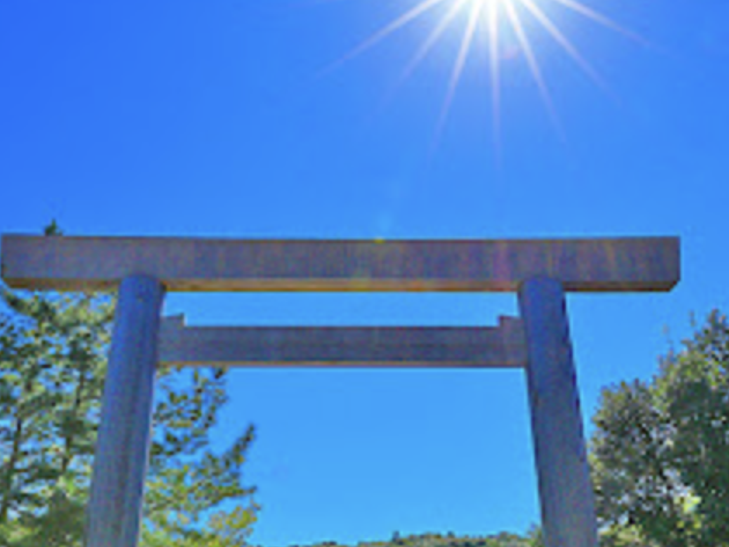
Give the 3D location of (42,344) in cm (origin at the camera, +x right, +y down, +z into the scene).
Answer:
(-557, 126, 1256)

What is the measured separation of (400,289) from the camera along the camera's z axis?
716 cm

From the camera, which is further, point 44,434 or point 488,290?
point 44,434

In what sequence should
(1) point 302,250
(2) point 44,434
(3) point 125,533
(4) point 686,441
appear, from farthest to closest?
1. (2) point 44,434
2. (4) point 686,441
3. (1) point 302,250
4. (3) point 125,533

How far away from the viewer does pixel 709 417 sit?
1007 centimetres

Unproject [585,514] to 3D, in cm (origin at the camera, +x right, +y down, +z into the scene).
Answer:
(188, 208, 628)

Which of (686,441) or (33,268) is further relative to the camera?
(686,441)

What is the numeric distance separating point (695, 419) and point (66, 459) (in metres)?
9.68

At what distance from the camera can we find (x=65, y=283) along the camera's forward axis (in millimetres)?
7025

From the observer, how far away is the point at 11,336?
508 inches

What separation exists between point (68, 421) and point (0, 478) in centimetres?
142

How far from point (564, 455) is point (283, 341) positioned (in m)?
2.79

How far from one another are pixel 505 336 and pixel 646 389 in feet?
16.0

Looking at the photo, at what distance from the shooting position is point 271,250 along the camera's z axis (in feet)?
23.4

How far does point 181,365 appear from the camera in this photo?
690cm

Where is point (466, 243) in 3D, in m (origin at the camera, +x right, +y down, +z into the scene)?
(0.97, -0.26, 7.25)

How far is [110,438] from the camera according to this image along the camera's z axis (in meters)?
6.28

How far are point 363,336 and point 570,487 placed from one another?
232cm

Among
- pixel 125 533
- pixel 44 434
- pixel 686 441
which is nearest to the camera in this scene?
pixel 125 533

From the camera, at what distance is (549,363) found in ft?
22.4

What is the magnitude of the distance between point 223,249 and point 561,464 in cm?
369

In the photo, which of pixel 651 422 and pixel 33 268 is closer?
pixel 33 268

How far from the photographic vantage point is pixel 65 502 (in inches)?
455
